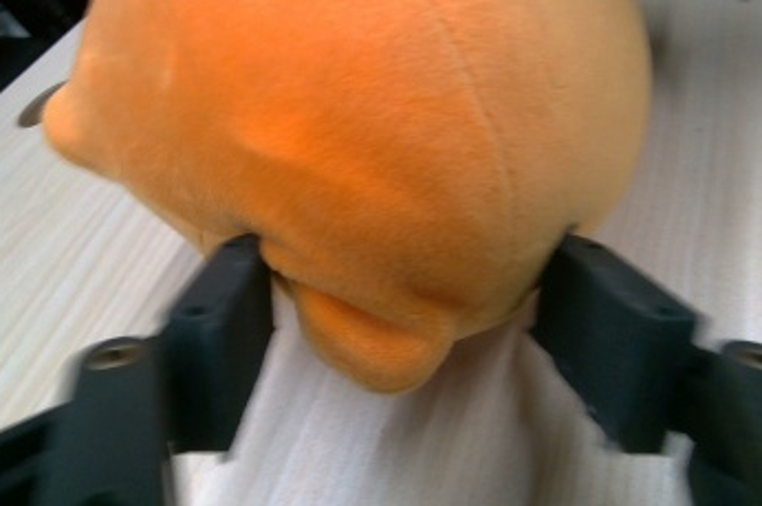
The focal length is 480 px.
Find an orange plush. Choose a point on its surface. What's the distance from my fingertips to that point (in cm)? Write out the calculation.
Where the fingertips would meet: at (408, 273), depth ≈ 11.4 cm
Orange plush: at (393, 122), depth ≈ 6.9 cm
Forward = object depth - fingertip depth = 6.9 - 11.4 = -4.5 cm
Right of the fingertips ≈ -0.6 cm
Down from the fingertips ≈ -2.5 cm
Total distance = √(forward² + right² + down²) = √((-4.5)² + (-0.6)² + (-2.5)²) = 5.2 cm
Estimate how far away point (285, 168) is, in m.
0.076
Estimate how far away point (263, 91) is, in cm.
7.4
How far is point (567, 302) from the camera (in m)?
0.082
